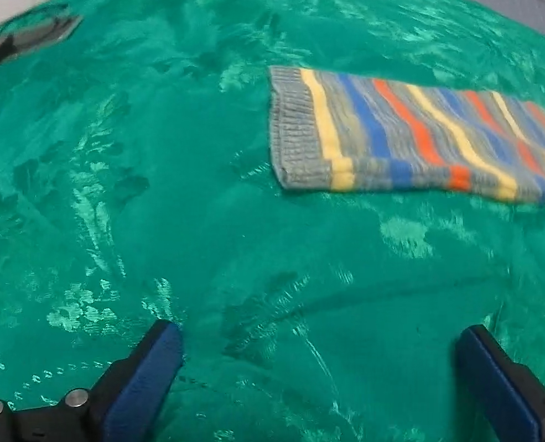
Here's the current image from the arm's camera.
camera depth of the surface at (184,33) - 10.1 inches
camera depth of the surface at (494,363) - 3.0 inches
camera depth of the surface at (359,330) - 4.2 inches
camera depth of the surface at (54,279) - 4.3 inches
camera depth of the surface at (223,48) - 9.3 inches
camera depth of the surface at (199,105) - 7.3 inches
